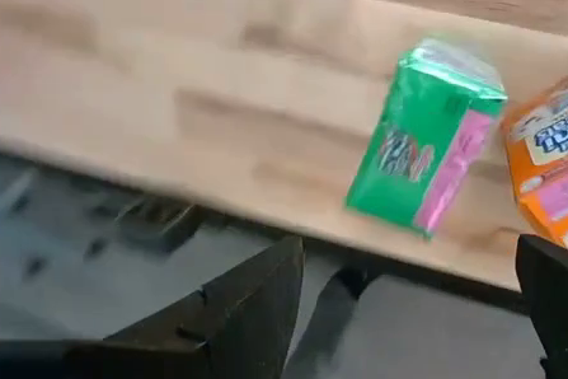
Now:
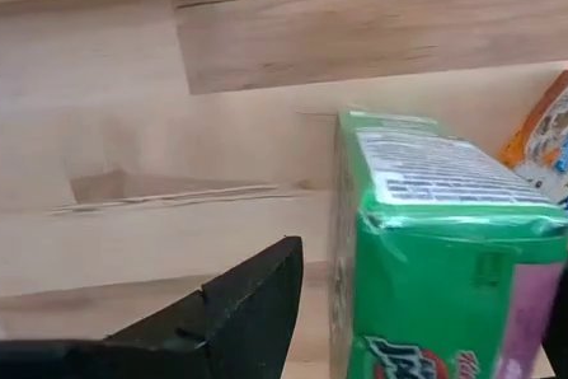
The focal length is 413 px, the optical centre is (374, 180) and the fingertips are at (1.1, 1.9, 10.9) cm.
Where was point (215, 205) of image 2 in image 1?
[326, 73]
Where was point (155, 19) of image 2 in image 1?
out of view
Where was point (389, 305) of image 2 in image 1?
[398, 107]
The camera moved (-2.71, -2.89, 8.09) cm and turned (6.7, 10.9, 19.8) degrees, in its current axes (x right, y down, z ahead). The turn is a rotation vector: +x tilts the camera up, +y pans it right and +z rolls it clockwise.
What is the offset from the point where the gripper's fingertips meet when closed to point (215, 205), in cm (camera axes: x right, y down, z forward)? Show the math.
Same point in image 1: (326, 73)
Lens distortion: small
With the camera's turn undone = (326, 73) rotated by (-6.7, -10.9, -19.8) degrees = (220, 155)
Disparity in y = 155 - 205 = -50 px
Pixels from centre = 155 - 180 = -25 px
Depth = (focal length * move down - pixels from centre * move ahead) / disparity = (413 * (-2.89) - (-25) * 8.09) / (-50) = (-1193.57 - (-202.25)) / (-50) = -991.32 / (-50) = 19.8 cm
Right of the camera = (x - centre x) * depth / focal length = (215 - 374) * 19.8 / 413 = -7.6 cm
Down from the camera = (y - centre y) * depth / focal length = (205 - 180) * 19.8 / 413 = 1.2 cm
Offset = (right, down, depth) - fingertips = (-7.6, 1.2, 19.8) - (1.1, 1.9, 10.9) = (-8.7, -0.7, 8.9) cm
If I closed now, would that point be between the fingertips? no
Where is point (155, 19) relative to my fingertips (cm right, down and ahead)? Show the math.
Same point in image 1: out of view, so can't triangulate
Depth by eye ≈ 17.1 cm
Right of the camera = (x - centre x) * depth / focal length = (155 - 374) * 17.1 / 413 = -9.1 cm
Down from the camera = (y - centre y) * depth / focal length = (19 - 180) * 17.1 / 413 = -6.7 cm
Offset = (right, down, depth) - fingertips = (-9.1, -6.7, 17.1) - (1.1, 1.9, 10.9) = (-10.2, -8.6, 6.2) cm
If I closed now, would that point be between the fingertips? no
